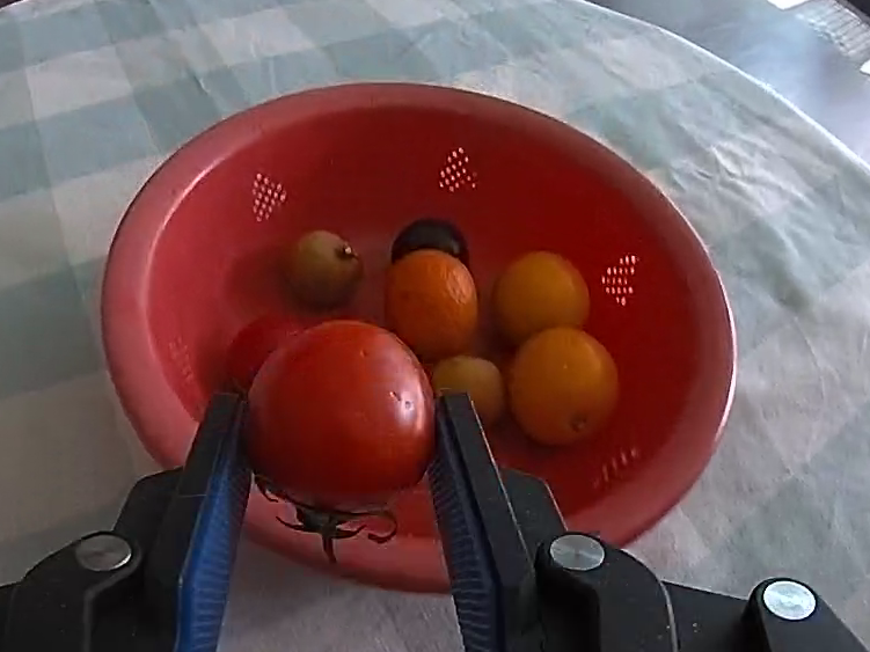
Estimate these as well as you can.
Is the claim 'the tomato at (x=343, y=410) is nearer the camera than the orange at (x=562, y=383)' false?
no
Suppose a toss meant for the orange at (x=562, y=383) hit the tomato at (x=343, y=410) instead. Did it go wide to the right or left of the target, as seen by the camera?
left
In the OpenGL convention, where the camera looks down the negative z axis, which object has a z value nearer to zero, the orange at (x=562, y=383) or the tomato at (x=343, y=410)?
the tomato
